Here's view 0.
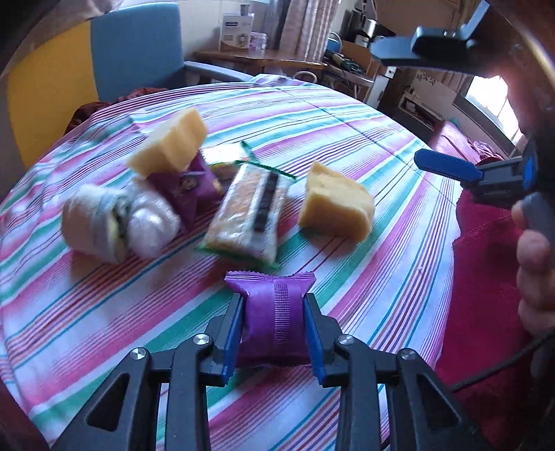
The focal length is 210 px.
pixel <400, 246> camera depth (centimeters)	19.1
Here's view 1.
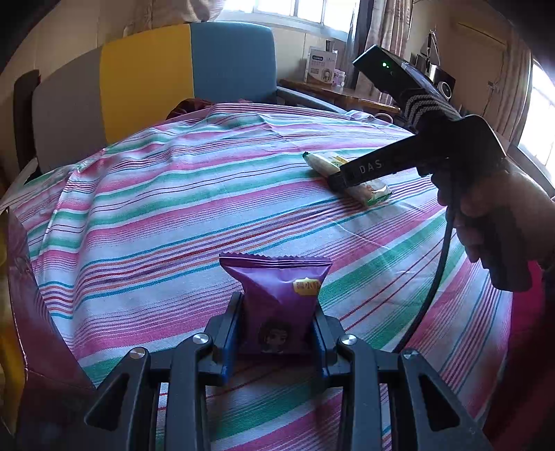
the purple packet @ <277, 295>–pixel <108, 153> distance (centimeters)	34.5
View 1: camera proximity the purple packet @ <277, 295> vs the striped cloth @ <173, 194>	purple packet
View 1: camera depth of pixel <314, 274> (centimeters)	10.1
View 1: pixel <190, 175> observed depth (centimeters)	22.1
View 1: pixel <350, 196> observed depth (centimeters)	22.1
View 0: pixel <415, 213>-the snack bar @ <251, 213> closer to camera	snack bar @ <251, 213>
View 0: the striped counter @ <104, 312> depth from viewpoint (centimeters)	11.5
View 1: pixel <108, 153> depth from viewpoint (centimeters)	24.4
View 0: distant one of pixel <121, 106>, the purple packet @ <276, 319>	pixel <121, 106>
